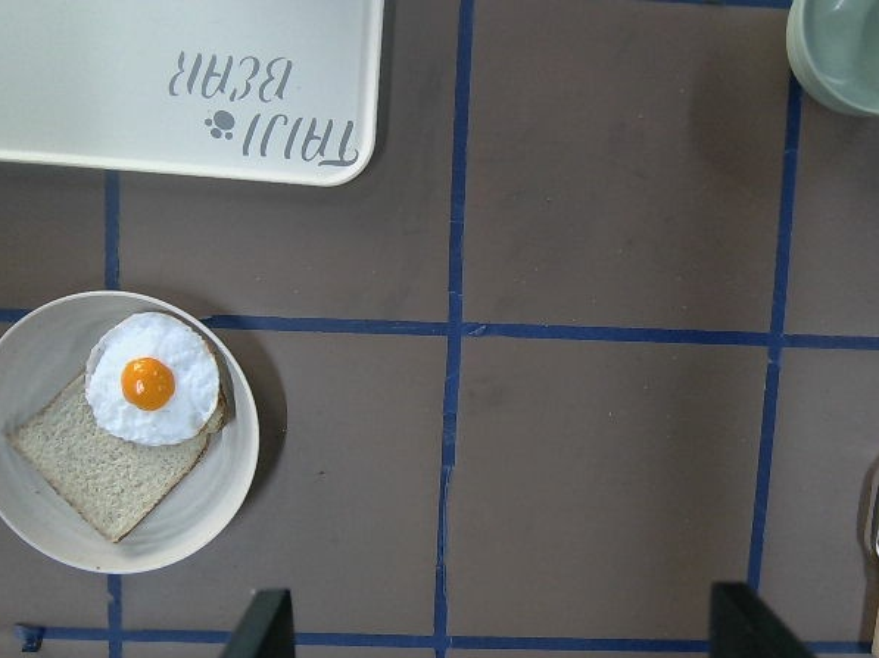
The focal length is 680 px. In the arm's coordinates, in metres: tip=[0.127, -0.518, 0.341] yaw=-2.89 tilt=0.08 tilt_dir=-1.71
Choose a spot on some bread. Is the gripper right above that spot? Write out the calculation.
Bread: at (114, 479)
Spot straight below the gripper: (450, 413)
Offset right in the image ≈ -0.239 m
Offset up in the image ≈ -0.040 m
Image right, in the arm's axes = (cos(yaw), sin(yaw)) = (cos(-2.89), sin(-2.89)) = (-0.969, -0.249)
Image up, in the arm's axes = (-sin(yaw), cos(yaw)) = (0.249, -0.969)
Move = offset right × image right + offset up × image up = -0.239 × (-0.969, -0.249) + (-0.040) × (0.249, -0.969) = (0.222, 0.098) m
Goal = tip + move = (0.127, -0.518) + (0.222, 0.098) = (0.349, -0.420) m
Distance to move = √(0.222² + 0.098²) = 0.243 m
Lined up (within 0.02 m)? 0.243 ≥ 0.02, so no
